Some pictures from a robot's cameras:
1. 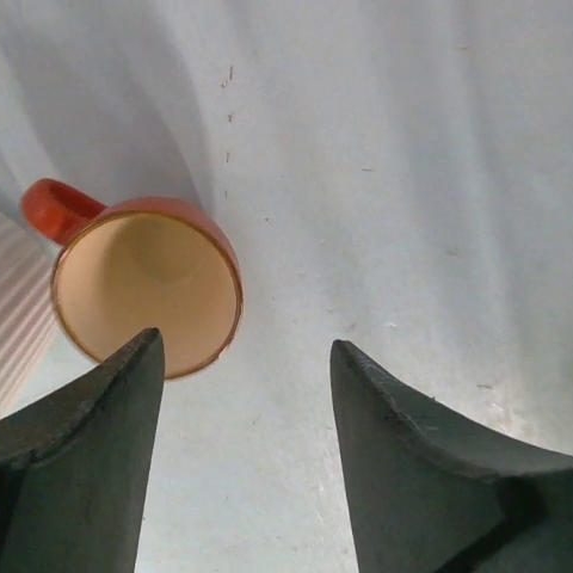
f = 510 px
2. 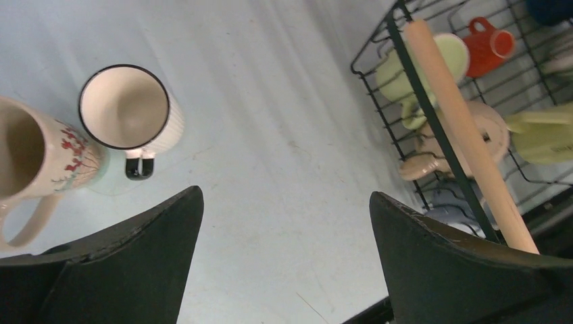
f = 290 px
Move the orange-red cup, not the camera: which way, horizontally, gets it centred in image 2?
left
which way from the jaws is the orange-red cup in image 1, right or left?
left
